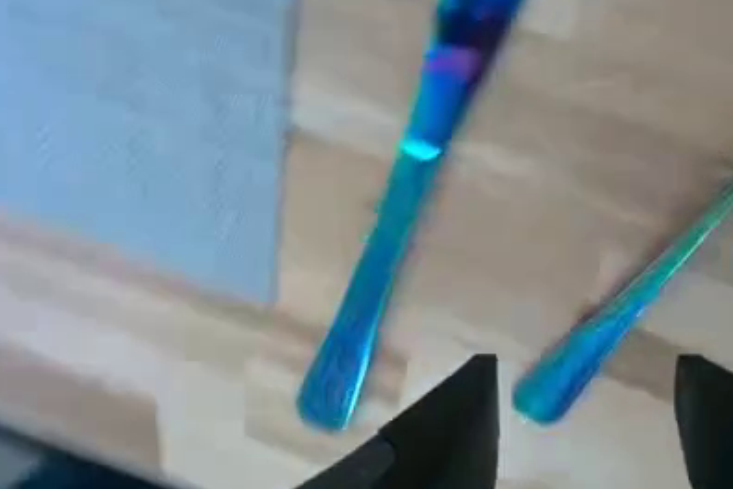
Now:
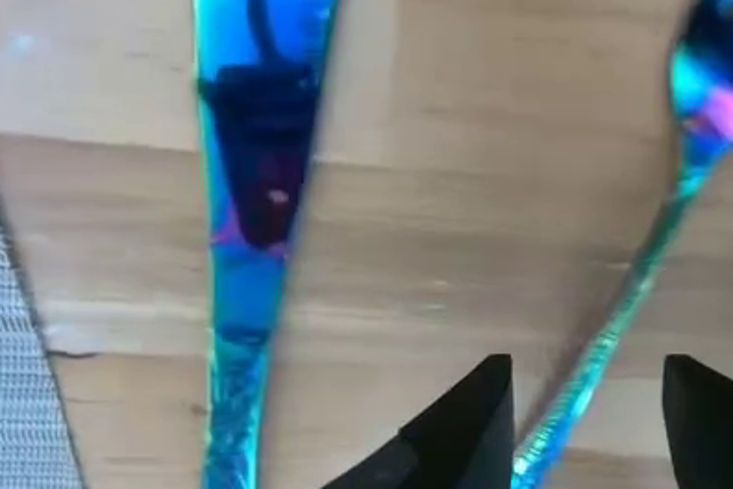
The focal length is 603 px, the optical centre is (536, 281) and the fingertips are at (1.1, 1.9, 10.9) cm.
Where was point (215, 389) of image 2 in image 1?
[386, 194]
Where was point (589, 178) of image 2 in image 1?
[723, 92]
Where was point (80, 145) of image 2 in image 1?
out of view
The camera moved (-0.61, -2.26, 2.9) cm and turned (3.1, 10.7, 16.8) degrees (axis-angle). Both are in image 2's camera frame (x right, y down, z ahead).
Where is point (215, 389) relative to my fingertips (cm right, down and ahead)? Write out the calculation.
Same point in image 1: (386, 194)
Lens distortion: small
Without the rotation = (386, 194) rotated by (-3.1, -10.7, -16.8) degrees = (246, 289)
Parallax in y = 289 - 389 = -100 px
Pixels from centre = 289 - 281 = 8 px
Depth = (focal length · move down - pixels from centre · move ahead) / parallax = (603 · (-2.26) - 8 · 2.9) / (-100) = (-1362.78 - 23.2) / (-100) = -1385.98 / (-100) = 13.9 cm
Right of the camera = (x - centre x) · depth / focal length = (215 - 536) · 13.9 / 603 = -7.4 cm
Down from the camera = (y - centre y) · depth / focal length = (389 - 281) · 13.9 / 603 = 2.5 cm
From the fingertips = (right, down, depth) - fingertips = (-7.4, 2.5, 13.9) - (1.1, 1.9, 10.9) = (-8.5, 0.6, 3.0) cm
Is that point where the fingertips would close? no
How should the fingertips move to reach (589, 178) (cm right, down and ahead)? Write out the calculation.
Same point in image 1: (723, 92)
Lens distortion: small
Without the rotation = (723, 92) rotated by (-3.1, -10.7, -16.8) degrees = (550, 104)
Parallax in y = 104 - 178 = -74 px
Pixels from centre = 104 - 281 = -177 px
Depth = (focal length · move down - pixels from centre · move ahead) / parallax = (603 · (-2.26) - (-177) · 2.9) / (-74) = (-1362.78 - (-513.3)) / (-74) = -849.48 / (-74) = 11.5 cm
Right of the camera = (x - centre x) · depth / focal length = (589 - 536) · 11.5 / 603 = 1.0 cm
Down from the camera = (y - centre y) · depth / focal length = (178 - 281) · 11.5 / 603 = -2.0 cm
From the fingertips = (right, down, depth) - fingertips = (1.0, -2.0, 11.5) - (1.1, 1.9, 10.9) = (-0.1, -3.9, 0.6) cm
Is that point where the fingertips would close? no
